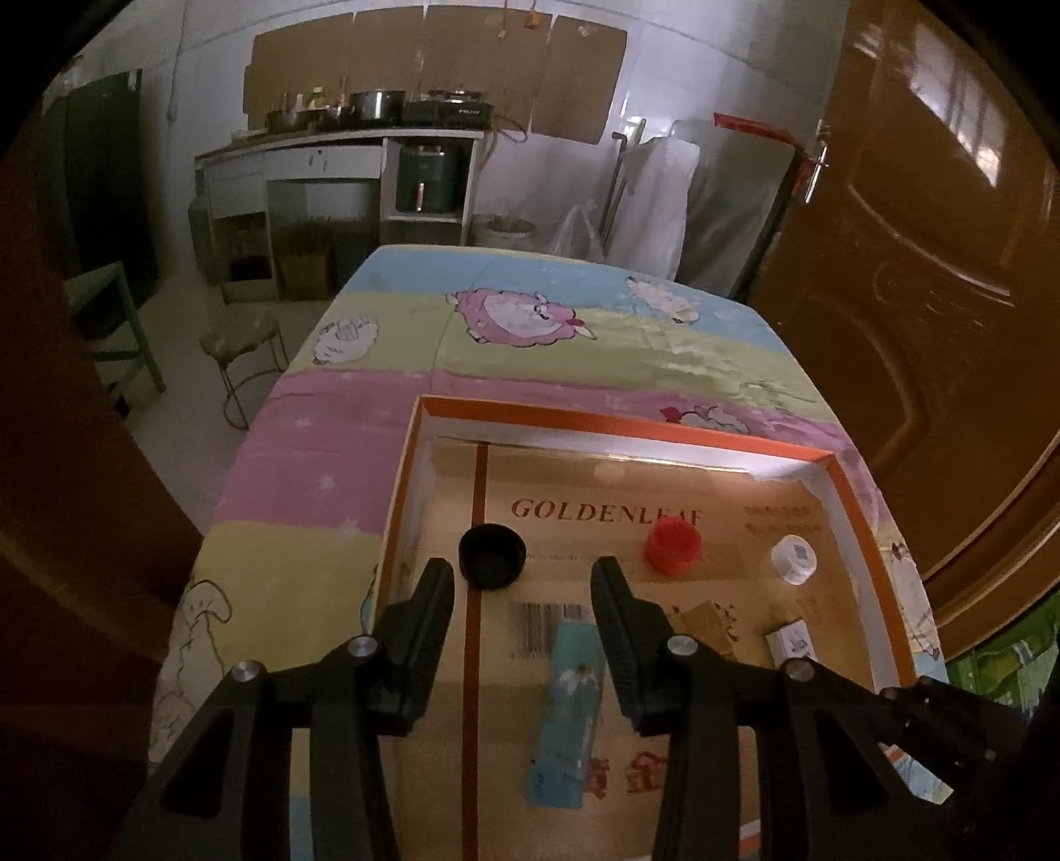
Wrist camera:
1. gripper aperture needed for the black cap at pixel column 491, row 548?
1.2 inches
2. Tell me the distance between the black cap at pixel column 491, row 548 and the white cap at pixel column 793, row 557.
6.8 inches
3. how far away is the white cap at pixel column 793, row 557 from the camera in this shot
7.7 inches
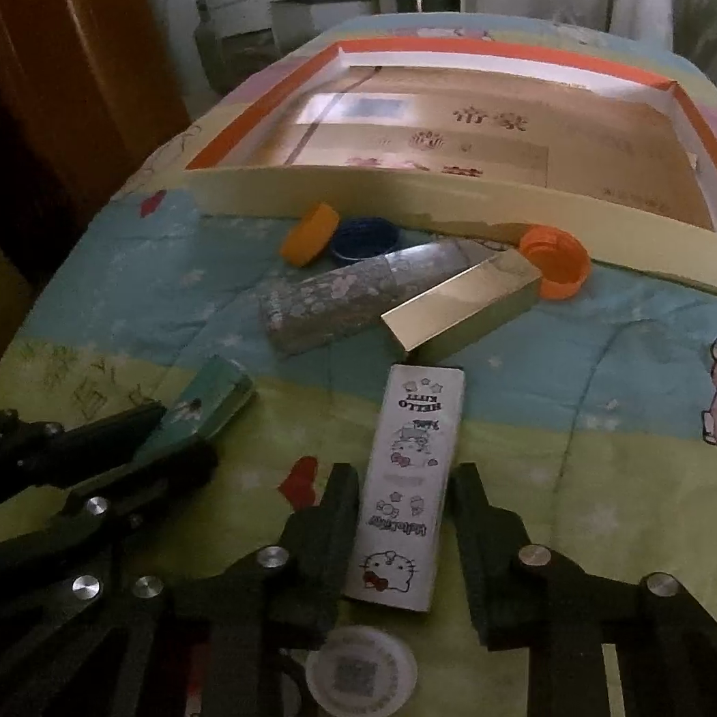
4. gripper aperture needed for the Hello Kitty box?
0.9 inches
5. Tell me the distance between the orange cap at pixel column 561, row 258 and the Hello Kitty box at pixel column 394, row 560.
5.0 inches
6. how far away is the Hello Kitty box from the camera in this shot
4.2 inches
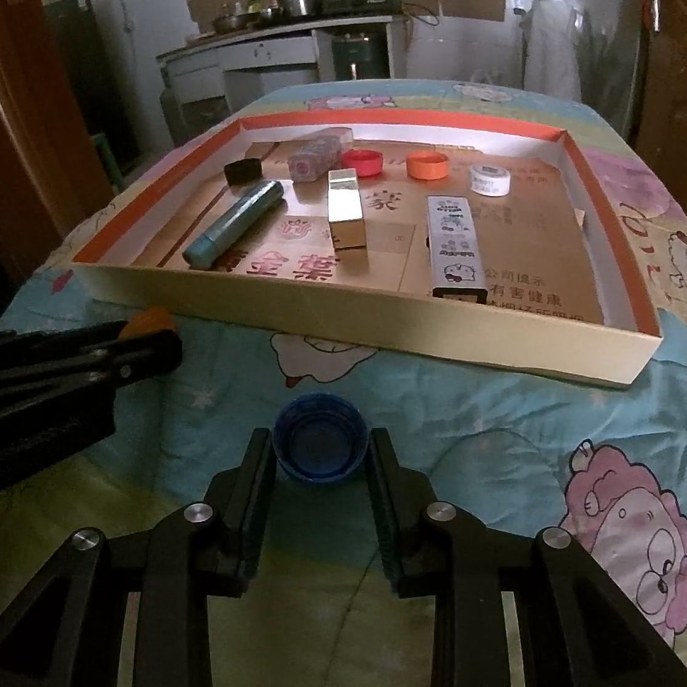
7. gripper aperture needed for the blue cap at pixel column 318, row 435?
1.1 inches
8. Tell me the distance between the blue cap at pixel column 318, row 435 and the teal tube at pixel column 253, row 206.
6.3 inches
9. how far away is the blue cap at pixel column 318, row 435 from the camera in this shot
4.6 inches
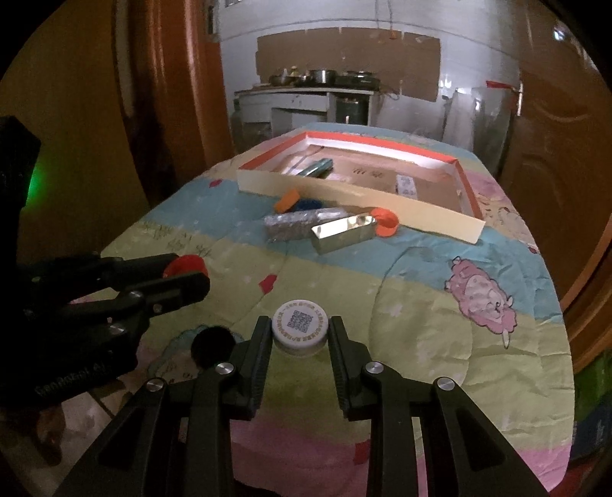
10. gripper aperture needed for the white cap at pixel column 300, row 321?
1.1 inches
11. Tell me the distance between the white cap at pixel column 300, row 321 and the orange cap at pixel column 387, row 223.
5.7 inches
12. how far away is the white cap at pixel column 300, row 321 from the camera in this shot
4.6 inches
